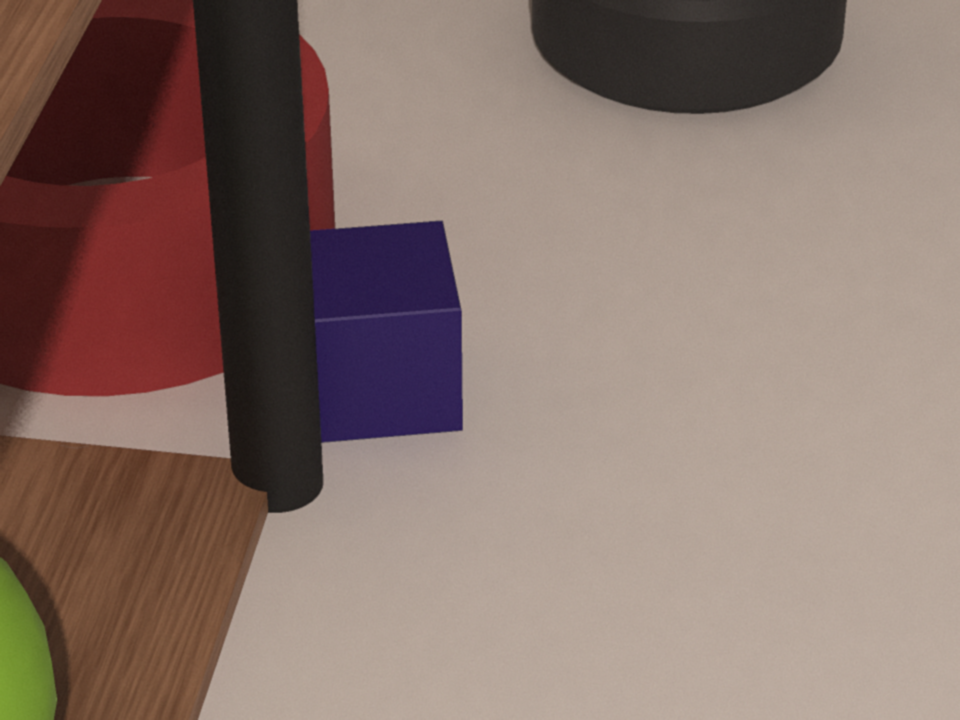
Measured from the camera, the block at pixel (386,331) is 57.3 centimeters away.
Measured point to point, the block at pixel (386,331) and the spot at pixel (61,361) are 8.1 centimeters apart.
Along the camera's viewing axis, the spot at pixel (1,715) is 44.8 centimeters out.
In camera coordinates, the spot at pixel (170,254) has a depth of 58.4 centimeters.
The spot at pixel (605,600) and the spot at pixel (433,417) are 6.7 centimeters apart.
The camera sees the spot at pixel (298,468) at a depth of 56.5 centimeters.
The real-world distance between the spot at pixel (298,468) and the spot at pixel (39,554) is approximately 5.9 centimeters.
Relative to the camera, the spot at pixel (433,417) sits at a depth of 58.9 centimeters.
